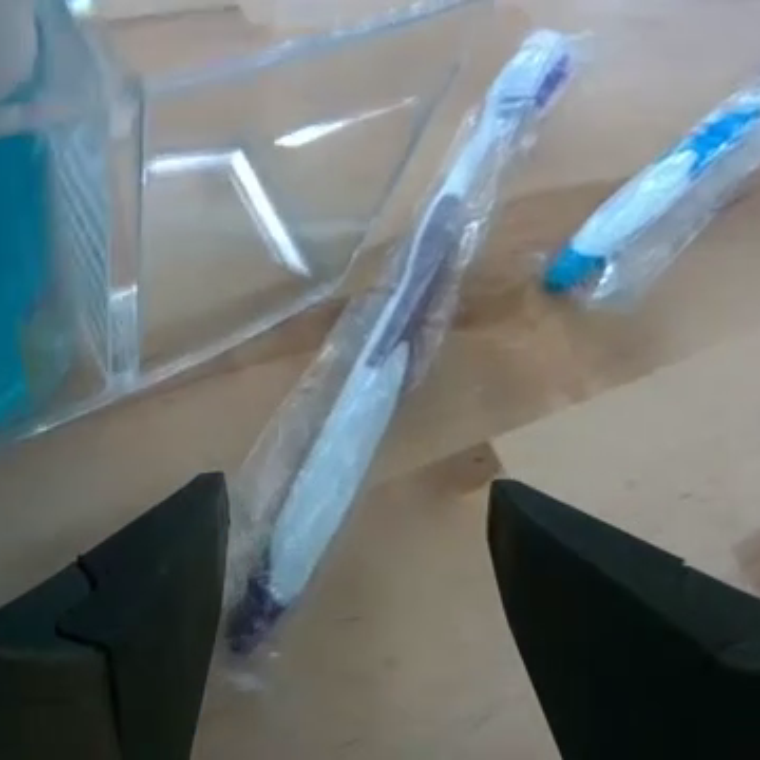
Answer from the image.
In the picture, if the toothbrushing station located at (104, 252) slid a little to the left, would the sideways gap between the toothbrushing station located at (104, 252) and the wrapped toothbrush located at (374, 381) widen?
yes
In image terms, which way, right or left, should the gripper shift to go from the wrapped toothbrush located at (374, 381) over to the toothbrushing station located at (104, 252)?
left
